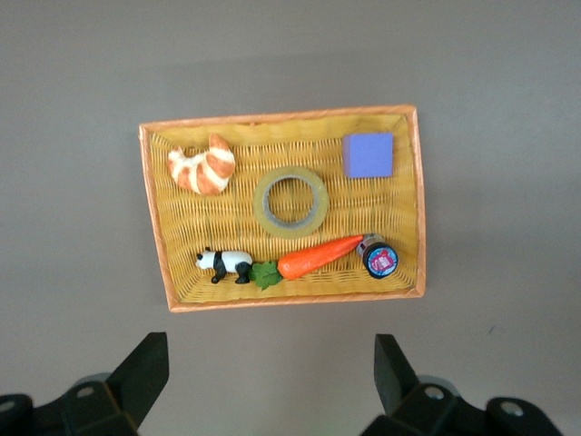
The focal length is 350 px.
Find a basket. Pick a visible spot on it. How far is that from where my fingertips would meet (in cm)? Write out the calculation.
Where the fingertips would meet: at (271, 355), depth ~ 16.4 cm
Basket: at (191, 222), depth ~ 57.3 cm
Ahead = object depth - fingertip depth = 57.3 - 16.4 = 40.9 cm
Right of the fingertips ~ -15.6 cm
Down from the fingertips ~ -6.2 cm
Distance = sqrt(ahead**2 + right**2 + down**2) = sqrt(40.9**2 + (-15.6)**2 + (-6.2)**2) = 44.2 cm
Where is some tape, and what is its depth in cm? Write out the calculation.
Position in the image: (283, 229)
Opposite edges: (253, 202), (328, 202)
Apparent span = 328 - 253 = 75 px
Actual span ~ 11.1 cm
Distance from the camera = focal length * actual span / apparent span = 350 * 11.1 / 75 = 51.8 cm
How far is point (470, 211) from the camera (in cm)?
57.5
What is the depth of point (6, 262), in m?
0.588
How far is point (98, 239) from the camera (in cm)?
58.2
